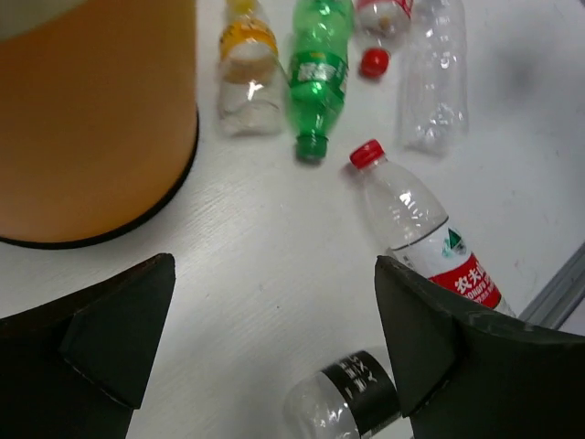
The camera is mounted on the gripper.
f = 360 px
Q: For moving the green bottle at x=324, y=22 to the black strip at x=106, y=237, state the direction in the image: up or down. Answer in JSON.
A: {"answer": "down"}
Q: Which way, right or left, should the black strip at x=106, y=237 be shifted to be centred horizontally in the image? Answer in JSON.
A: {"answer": "right"}
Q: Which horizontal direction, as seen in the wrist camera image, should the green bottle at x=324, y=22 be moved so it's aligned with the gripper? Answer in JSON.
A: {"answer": "left"}
